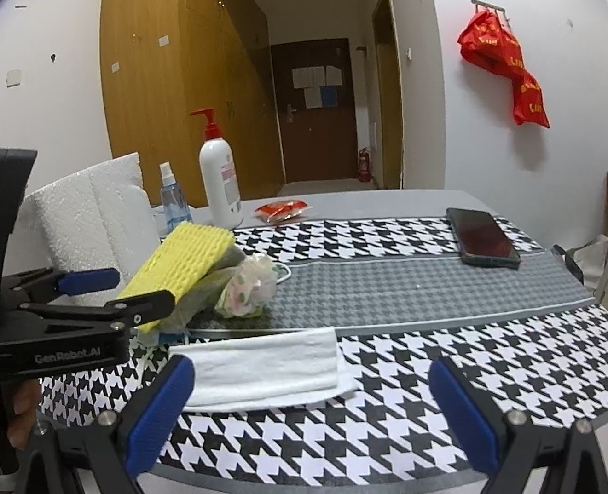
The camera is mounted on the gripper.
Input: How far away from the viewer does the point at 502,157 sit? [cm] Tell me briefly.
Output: The z-distance from the camera to the point at 502,157 is 112.1 cm.
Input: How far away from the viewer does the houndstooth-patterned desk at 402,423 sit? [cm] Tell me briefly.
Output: The z-distance from the camera to the houndstooth-patterned desk at 402,423 is 13.3 cm.
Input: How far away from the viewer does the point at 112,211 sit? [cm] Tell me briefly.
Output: The z-distance from the camera to the point at 112,211 is 25.1 cm.
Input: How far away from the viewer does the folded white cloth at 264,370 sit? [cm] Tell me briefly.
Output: The z-distance from the camera to the folded white cloth at 264,370 is 16.8 cm.
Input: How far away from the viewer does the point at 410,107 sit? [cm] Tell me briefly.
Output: The z-distance from the camera to the point at 410,107 is 161.2 cm.
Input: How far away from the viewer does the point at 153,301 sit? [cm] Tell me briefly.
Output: The z-distance from the camera to the point at 153,301 is 15.7 cm.
